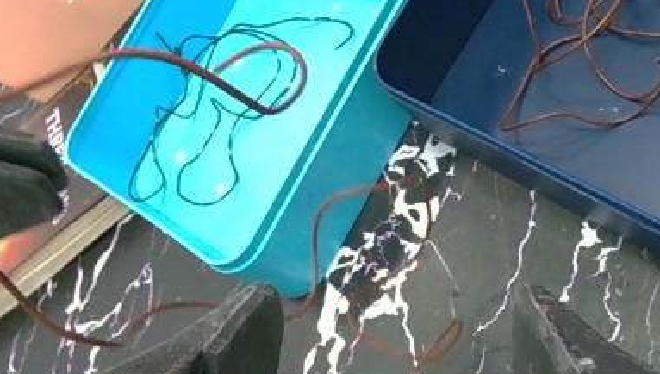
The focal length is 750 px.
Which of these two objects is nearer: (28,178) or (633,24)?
(28,178)

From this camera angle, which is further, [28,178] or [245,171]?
[245,171]

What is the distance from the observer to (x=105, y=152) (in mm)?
501

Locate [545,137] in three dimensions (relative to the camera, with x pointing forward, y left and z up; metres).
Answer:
(0.351, -0.104, 0.024)

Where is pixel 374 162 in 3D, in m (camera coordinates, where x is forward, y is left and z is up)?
(0.396, -0.025, 0.012)

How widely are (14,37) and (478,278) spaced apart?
39.8 cm

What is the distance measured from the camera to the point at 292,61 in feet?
1.554

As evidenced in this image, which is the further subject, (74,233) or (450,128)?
(74,233)

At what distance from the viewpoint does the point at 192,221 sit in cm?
47.4

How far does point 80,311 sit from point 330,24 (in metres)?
0.247

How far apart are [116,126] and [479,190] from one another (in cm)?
25.1

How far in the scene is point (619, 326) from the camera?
301 millimetres

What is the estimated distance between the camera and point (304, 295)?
40.6cm

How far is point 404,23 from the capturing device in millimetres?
358

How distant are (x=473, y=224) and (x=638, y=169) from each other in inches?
3.27

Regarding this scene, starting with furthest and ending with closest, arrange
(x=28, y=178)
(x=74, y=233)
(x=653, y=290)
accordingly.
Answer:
1. (x=74, y=233)
2. (x=653, y=290)
3. (x=28, y=178)

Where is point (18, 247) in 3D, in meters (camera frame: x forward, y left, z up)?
(0.545, 0.212, -0.042)

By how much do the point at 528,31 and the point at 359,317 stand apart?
6.71 inches

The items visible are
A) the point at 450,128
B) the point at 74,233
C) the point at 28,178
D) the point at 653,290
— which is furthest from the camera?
the point at 74,233

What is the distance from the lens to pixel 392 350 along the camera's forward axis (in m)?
0.362

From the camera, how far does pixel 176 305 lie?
18.09 inches

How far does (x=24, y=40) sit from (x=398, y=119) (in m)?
0.318

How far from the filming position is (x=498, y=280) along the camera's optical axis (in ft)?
1.121
